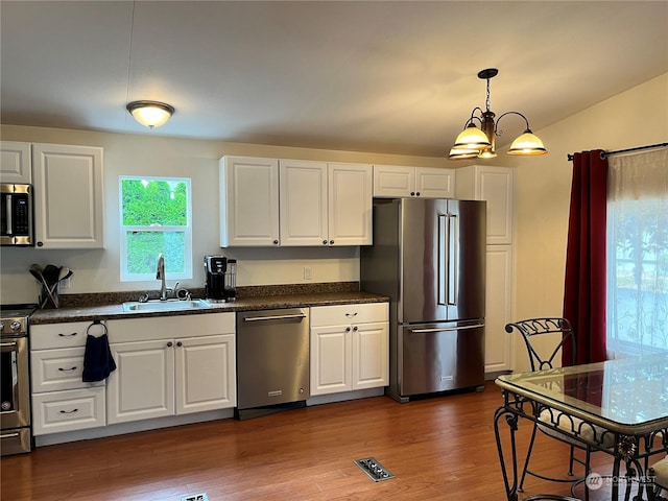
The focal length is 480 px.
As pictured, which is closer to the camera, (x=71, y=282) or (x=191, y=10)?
(x=191, y=10)

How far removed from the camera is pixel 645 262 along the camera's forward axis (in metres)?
3.44

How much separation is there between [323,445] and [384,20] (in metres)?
2.61

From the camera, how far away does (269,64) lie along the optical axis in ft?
9.34

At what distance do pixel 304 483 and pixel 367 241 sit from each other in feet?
7.07

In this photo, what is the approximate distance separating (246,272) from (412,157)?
2023mm

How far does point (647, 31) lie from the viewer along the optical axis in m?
2.85

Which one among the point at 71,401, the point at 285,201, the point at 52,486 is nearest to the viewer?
the point at 52,486

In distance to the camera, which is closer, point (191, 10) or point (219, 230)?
point (191, 10)

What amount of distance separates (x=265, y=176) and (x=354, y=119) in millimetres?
844

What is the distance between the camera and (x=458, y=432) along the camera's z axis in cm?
343

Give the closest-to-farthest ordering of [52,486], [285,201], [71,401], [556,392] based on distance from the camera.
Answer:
[556,392], [52,486], [71,401], [285,201]

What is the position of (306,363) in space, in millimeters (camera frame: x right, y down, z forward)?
(-219, 896, 3816)

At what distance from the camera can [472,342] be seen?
423cm

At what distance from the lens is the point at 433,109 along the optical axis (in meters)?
3.73

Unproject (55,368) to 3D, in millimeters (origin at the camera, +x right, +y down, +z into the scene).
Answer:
(-1793, 764, 3109)

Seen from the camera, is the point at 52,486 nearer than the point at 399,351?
Yes

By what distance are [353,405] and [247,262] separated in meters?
1.49

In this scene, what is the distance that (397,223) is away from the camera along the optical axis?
13.1 ft

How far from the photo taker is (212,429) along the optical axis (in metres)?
3.47

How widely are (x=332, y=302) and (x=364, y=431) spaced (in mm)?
1014

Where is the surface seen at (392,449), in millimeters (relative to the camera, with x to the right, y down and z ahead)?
(386, 1300, 3154)

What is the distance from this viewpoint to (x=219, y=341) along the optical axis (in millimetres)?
3539
